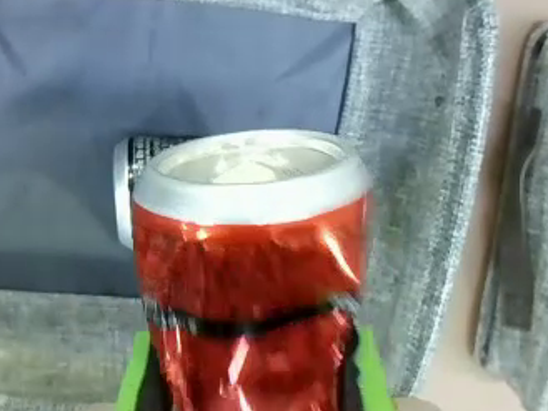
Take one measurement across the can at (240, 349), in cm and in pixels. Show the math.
Real size ≈ 4.4 cm
Endpoints: (155, 349), (353, 349)
Size in the image = 353 − 155 = 198 px
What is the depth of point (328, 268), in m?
0.117
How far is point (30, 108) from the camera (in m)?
0.284
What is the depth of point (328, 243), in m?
0.115
